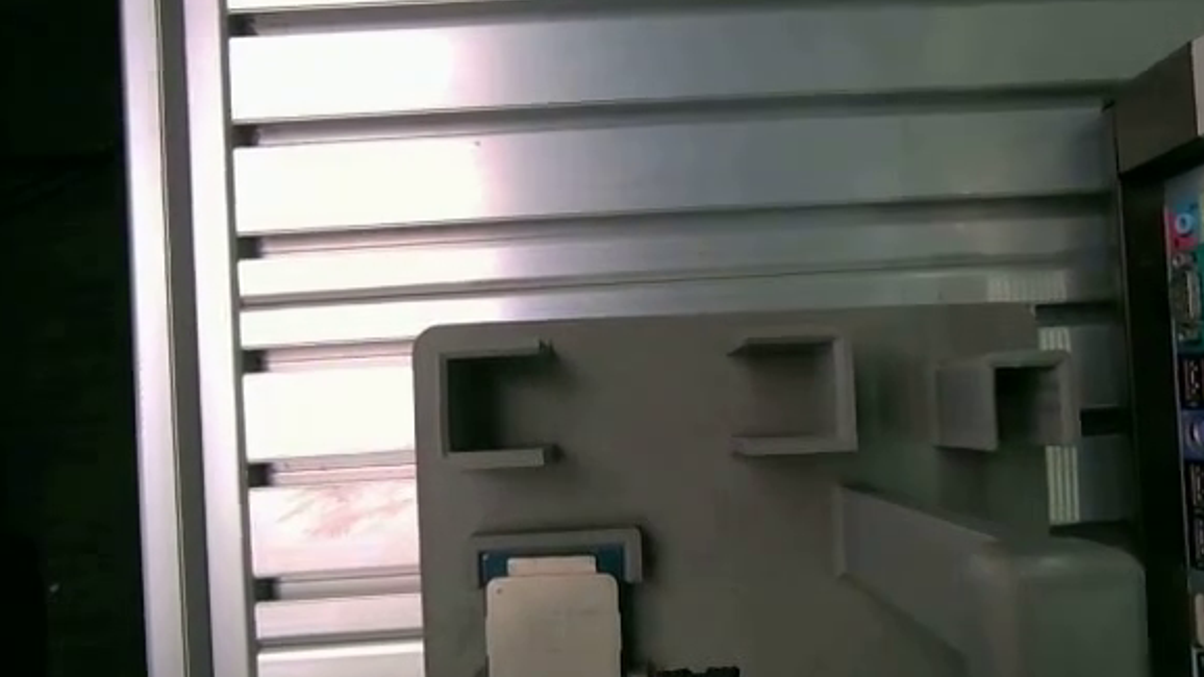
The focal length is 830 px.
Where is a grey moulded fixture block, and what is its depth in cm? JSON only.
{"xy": [1015, 396], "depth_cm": 27.0}
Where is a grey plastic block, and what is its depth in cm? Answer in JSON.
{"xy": [1044, 615], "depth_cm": 14.5}
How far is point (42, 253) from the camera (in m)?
1.104
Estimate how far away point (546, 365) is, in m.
0.284
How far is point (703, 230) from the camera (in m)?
0.293
